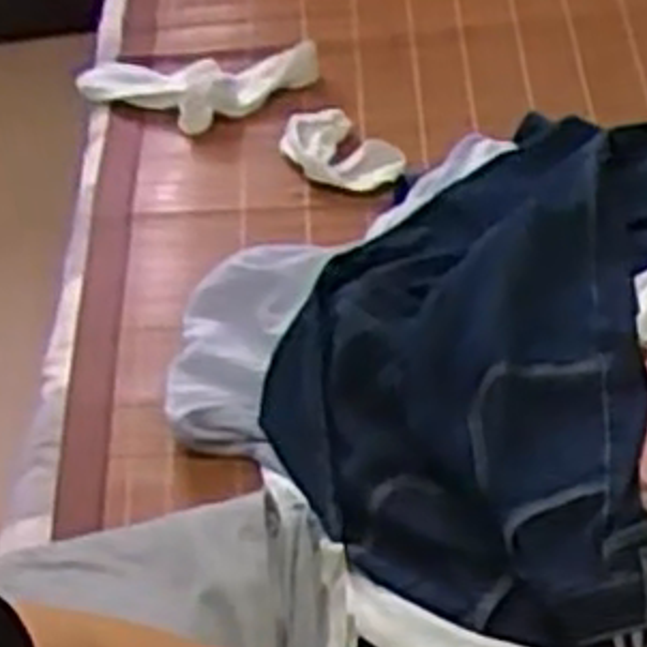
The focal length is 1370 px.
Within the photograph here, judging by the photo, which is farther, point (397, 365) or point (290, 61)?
point (290, 61)

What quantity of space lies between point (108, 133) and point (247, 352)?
0.48m

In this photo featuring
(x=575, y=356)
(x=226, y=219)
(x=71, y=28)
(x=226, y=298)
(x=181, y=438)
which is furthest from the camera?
(x=71, y=28)

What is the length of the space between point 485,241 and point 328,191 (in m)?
0.30

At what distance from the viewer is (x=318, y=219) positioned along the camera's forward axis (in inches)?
58.89

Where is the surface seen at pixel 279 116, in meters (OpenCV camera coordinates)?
(-0.048, -0.234, 1.607)

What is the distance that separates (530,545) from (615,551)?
72 mm

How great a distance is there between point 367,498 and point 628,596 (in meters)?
0.28

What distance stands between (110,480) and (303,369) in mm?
206

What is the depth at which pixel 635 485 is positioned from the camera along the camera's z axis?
102.6 centimetres

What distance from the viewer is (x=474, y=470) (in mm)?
1180

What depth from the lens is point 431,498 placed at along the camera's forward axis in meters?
1.18

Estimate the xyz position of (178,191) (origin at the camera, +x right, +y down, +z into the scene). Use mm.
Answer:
(-160, -145, 1580)

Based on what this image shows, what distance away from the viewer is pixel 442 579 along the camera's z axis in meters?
1.11

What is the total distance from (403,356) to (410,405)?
4.4 centimetres

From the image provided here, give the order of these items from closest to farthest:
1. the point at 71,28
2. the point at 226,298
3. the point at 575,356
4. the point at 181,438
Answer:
1. the point at 575,356
2. the point at 181,438
3. the point at 226,298
4. the point at 71,28

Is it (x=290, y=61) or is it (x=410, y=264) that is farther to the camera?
(x=290, y=61)

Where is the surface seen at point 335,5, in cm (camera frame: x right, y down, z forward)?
(1.8, -40.7, 182.3)

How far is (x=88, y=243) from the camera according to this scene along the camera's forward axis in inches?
61.09

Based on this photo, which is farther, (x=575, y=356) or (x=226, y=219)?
(x=226, y=219)

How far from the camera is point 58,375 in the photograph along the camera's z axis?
1383 mm

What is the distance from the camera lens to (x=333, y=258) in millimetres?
1327

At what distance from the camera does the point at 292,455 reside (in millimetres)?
1220
